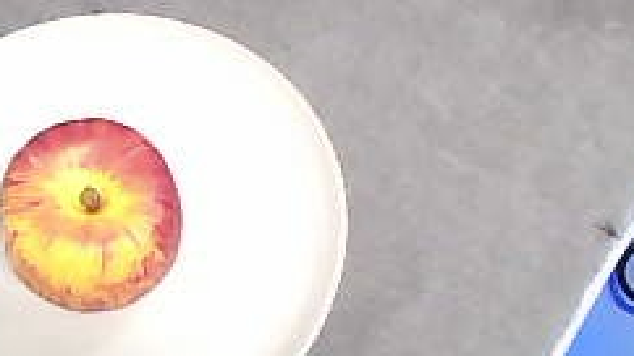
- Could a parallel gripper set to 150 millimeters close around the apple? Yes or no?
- Yes.
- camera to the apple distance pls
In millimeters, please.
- 460 millimeters.
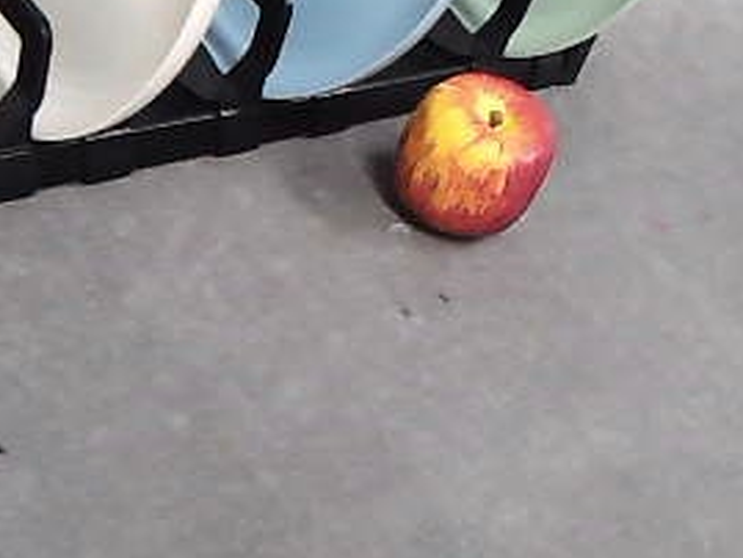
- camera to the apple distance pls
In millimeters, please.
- 568 millimeters.
